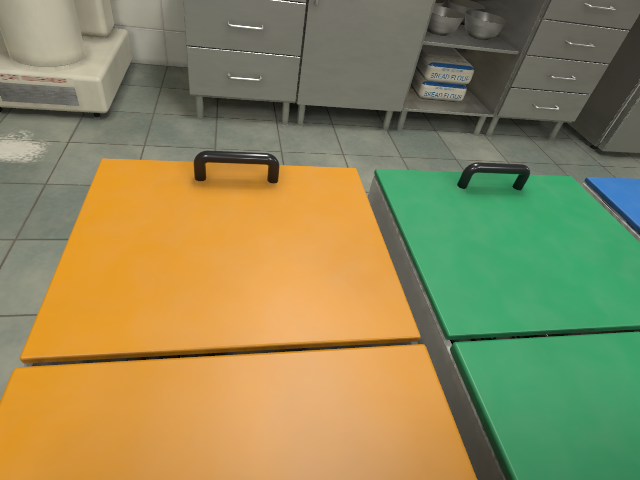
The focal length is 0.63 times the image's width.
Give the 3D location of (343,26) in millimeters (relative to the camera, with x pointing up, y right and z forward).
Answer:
(930, 102, 1793)

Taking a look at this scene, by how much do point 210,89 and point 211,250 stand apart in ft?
5.359

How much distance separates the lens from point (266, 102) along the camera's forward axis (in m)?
2.277

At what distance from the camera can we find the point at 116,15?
2221mm

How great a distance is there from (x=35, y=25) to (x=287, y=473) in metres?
2.047

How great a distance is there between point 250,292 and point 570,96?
7.958 feet

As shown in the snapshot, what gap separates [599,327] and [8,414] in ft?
1.909

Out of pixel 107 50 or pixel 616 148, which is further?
pixel 616 148

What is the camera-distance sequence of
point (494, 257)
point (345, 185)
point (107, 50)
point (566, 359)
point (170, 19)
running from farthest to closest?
point (170, 19) → point (107, 50) → point (345, 185) → point (494, 257) → point (566, 359)

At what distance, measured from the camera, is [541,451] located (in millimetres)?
352

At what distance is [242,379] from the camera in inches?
14.20

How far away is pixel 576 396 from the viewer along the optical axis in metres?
0.397

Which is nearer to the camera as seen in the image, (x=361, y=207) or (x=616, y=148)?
(x=361, y=207)

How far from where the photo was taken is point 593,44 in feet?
6.593

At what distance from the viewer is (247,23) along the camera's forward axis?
1730mm

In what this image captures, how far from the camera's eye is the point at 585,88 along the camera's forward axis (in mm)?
2197

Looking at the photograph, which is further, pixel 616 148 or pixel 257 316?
pixel 616 148

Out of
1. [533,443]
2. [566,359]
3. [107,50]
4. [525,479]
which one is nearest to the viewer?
[525,479]

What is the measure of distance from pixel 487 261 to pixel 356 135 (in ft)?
5.634

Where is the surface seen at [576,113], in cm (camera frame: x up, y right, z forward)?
(70.7, 143.3, 229.9)

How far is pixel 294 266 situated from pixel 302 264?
0.010 m

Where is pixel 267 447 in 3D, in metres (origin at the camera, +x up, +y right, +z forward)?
(-0.163, -0.041, 0.323)

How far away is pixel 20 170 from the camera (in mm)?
1557
